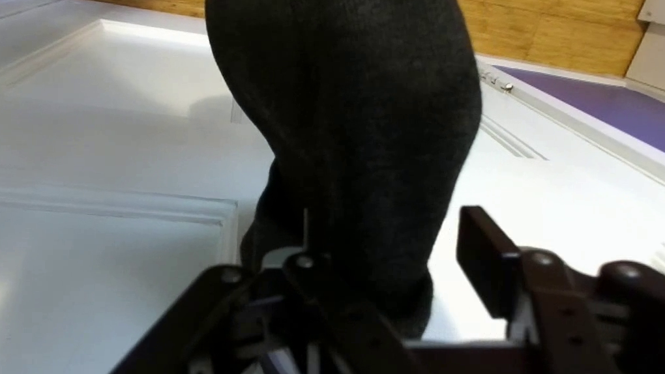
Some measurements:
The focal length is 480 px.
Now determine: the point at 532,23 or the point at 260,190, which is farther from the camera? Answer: the point at 532,23
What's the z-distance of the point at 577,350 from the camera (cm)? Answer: 8.7 centimetres
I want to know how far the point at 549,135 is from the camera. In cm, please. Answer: 72.6 centimetres
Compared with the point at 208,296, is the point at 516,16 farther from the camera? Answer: yes
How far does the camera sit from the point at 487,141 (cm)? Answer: 65.0 centimetres
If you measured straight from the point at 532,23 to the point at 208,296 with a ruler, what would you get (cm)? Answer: 142.4 centimetres
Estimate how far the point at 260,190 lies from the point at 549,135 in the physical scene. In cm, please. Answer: 50.6 centimetres
